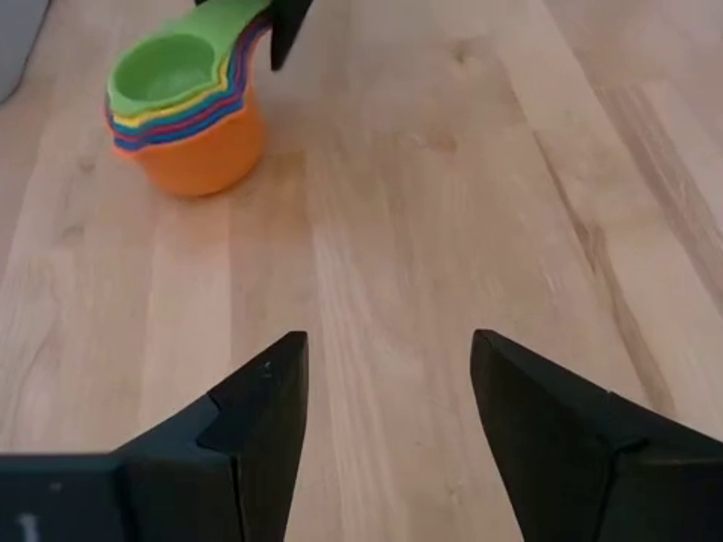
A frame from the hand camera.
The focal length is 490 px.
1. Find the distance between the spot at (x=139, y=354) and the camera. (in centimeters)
That's 24.9 centimeters.
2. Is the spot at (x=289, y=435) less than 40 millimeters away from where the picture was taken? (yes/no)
no
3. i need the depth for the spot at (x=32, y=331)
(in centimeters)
Somewhere near 26.2 centimeters.
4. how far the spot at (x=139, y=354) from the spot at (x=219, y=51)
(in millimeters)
The distance is about 165 millimeters.
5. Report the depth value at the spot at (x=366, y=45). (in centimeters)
About 35.4 centimeters.
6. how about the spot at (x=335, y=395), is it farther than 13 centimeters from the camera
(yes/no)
yes
